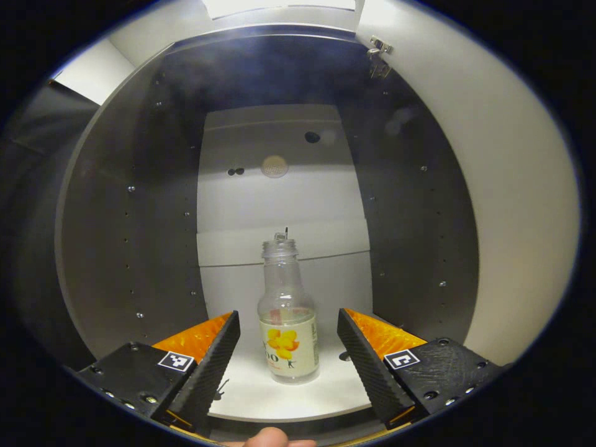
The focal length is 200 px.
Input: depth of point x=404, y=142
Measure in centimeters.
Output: approximately 21.4 centimeters
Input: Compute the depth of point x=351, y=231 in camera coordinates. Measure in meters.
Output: approximately 0.364 meters
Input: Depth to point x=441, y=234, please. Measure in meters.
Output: approximately 0.176 meters
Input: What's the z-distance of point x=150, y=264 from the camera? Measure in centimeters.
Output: approximately 17.9 centimeters
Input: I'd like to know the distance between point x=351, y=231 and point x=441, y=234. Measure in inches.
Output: approximately 7.8 inches
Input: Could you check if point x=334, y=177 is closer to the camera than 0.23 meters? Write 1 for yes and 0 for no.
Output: 0
